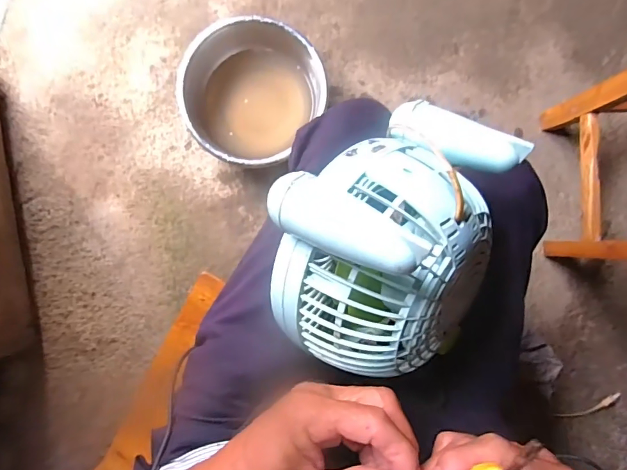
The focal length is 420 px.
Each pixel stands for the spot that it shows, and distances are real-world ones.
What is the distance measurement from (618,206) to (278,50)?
83.1 centimetres

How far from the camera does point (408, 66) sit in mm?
949

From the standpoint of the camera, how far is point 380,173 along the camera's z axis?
0.314 metres

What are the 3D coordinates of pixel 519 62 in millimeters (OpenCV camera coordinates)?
(470, -393, 947)

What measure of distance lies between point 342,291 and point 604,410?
0.967m

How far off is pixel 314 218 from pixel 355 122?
0.702 feet

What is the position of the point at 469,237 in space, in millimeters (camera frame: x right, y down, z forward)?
(118, 2, 311)

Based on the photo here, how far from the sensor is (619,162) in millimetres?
927

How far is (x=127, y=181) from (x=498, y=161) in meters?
0.839

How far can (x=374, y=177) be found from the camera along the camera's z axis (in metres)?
0.313

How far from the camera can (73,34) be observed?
0.937m

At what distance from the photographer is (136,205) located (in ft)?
3.103

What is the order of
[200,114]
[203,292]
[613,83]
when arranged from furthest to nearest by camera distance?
[200,114] > [613,83] > [203,292]

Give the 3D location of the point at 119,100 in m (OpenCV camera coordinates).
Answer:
(-0.431, -0.298, 0.947)

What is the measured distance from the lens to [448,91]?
942mm

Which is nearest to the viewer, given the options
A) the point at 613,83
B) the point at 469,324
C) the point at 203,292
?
the point at 469,324

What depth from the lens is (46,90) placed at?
94.2cm

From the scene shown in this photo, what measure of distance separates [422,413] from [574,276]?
714 mm

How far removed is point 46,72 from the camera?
93.9cm

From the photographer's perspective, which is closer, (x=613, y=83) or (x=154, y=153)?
(x=613, y=83)

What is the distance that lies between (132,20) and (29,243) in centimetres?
54.3

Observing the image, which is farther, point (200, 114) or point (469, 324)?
point (200, 114)
